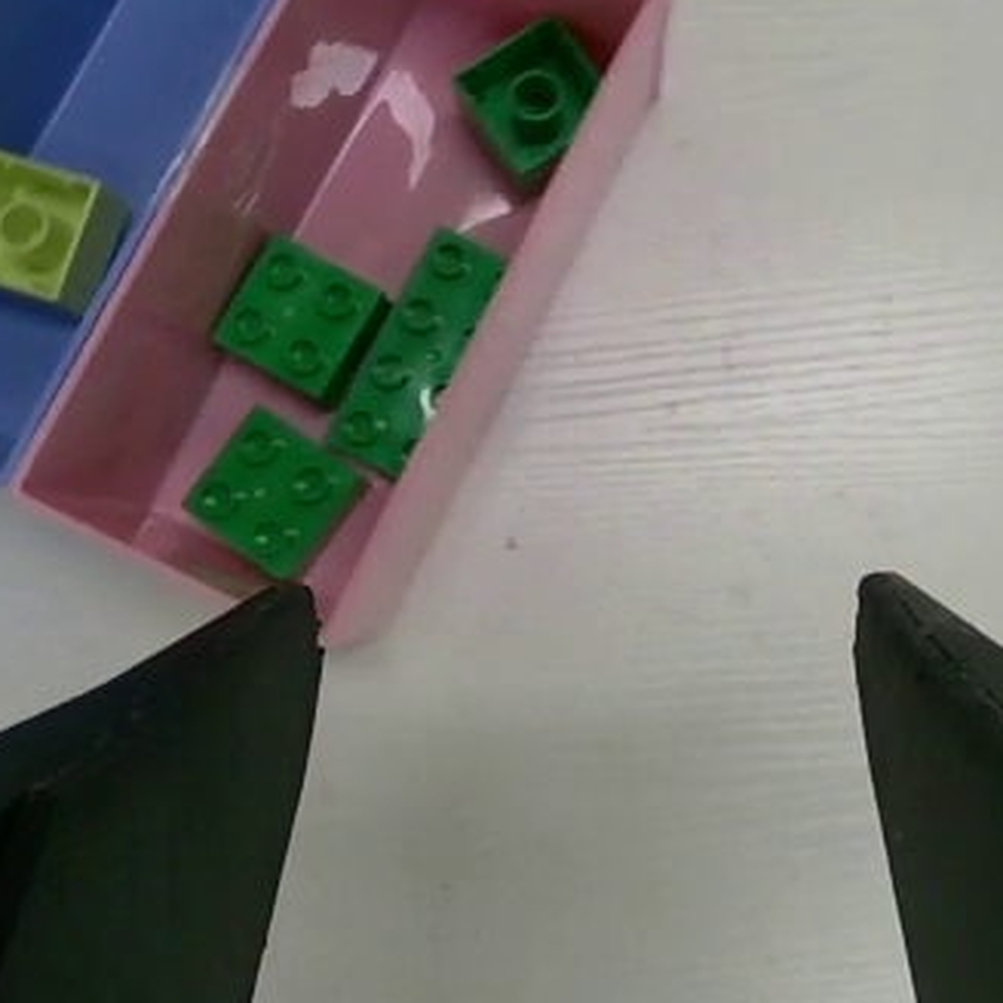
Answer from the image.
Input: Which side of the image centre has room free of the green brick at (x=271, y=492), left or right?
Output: right
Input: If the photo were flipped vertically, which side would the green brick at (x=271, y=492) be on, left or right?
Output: left
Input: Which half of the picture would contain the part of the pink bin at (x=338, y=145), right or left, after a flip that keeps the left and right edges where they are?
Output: left
